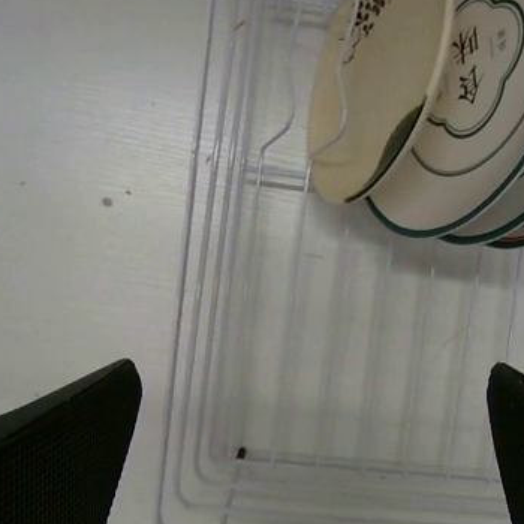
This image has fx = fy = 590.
[request] Before grasping the stacked plates at 503,93, should you move the gripper right? Return a boolean.
[reply] true
[request] How much distance separates the camera from the stacked plates at 503,93? Measure in meters.
[reply] approximately 0.289 meters
